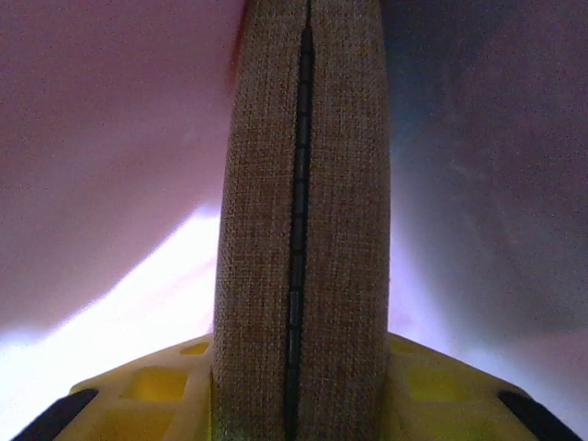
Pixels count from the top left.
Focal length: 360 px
Measure how far the spot at pixel column 242, row 390 and the spot at pixel column 260, row 33 are from each other. In inches, please. Number only. Answer: 2.6
Measure how far the spot at pixel column 246, row 294 and the spot at pixel column 274, row 199 are from each other. In inches, please. Number only. Answer: 0.7
Measure how far the spot at pixel column 378, row 315 and the spot at pixel column 348, row 169 are from each other. In inches, please. Number only. Answer: 1.0
what depth is the spot at pixel column 224, row 275 at
In inches, please. Number only. Answer: 2.6
please estimate depth for the spot at pixel column 348, row 169
In inches, please. Number only. Answer: 2.6
